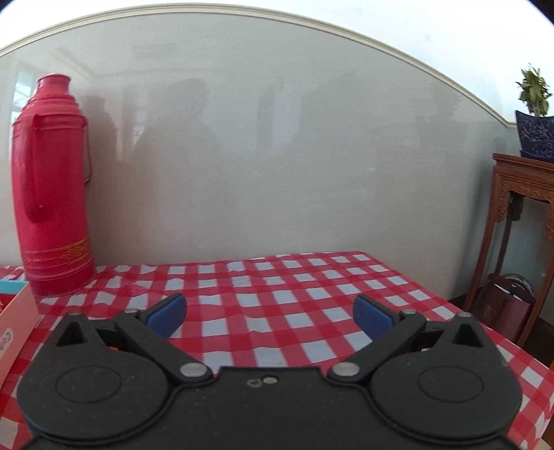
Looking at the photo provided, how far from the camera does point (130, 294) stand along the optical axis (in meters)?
0.346

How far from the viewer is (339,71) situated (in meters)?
0.492

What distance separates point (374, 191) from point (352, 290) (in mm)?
299

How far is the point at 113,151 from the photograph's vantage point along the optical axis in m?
0.412

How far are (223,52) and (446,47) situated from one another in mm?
781

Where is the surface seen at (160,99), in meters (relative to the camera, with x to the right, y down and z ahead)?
(-0.212, -0.259, 0.413)

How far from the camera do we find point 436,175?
2.134 feet

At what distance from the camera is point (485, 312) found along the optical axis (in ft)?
2.018

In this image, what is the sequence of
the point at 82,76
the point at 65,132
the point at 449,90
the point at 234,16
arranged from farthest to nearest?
1. the point at 449,90
2. the point at 234,16
3. the point at 82,76
4. the point at 65,132

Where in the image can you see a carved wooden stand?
[500,197]

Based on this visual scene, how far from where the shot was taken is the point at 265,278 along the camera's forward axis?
0.440m

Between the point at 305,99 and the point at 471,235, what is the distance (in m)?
0.825

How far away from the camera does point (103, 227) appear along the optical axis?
1.448ft

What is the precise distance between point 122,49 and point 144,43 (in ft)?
0.161

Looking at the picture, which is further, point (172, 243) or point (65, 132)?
point (172, 243)

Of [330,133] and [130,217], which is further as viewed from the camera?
[330,133]

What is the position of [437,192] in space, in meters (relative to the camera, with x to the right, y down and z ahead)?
(0.516, -0.131, 0.669)

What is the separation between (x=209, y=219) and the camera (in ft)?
1.653
